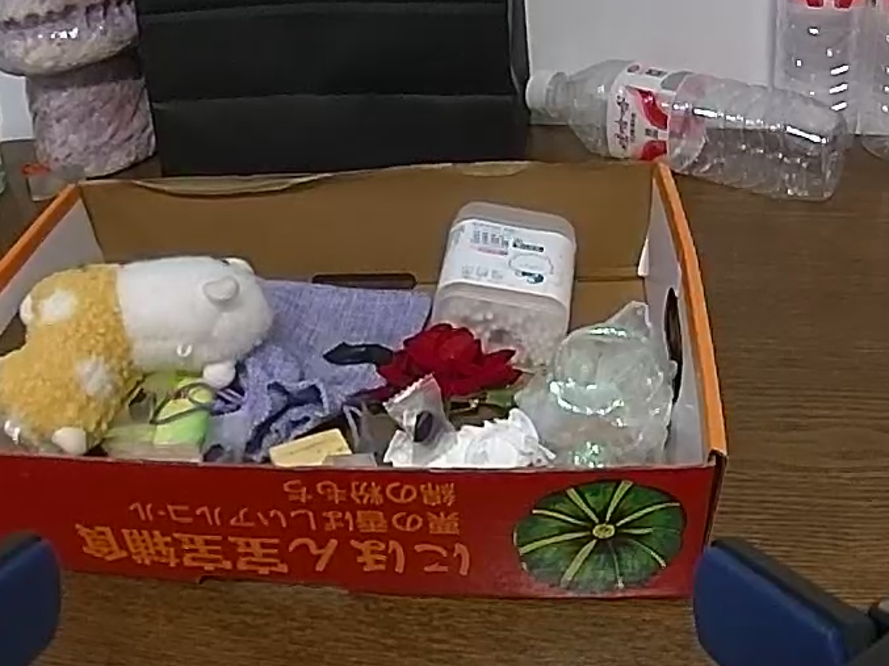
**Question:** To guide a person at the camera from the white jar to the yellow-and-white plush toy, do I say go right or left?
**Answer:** Left

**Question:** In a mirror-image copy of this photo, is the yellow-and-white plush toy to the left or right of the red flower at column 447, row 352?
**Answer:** Right

